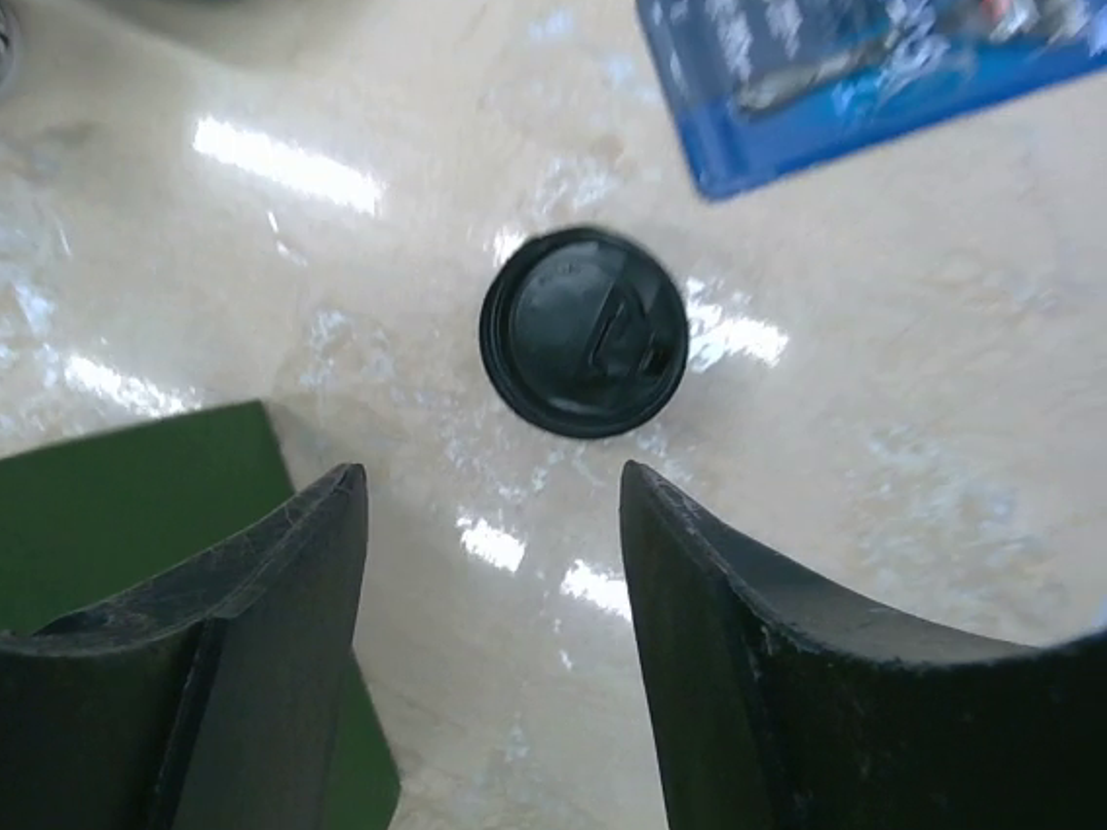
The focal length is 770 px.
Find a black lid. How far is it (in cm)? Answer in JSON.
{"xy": [585, 341], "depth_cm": 33.8}
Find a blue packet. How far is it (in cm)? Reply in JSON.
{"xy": [866, 26], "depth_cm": 32.9}
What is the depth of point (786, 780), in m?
0.065
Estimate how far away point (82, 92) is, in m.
0.385
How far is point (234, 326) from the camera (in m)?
0.383
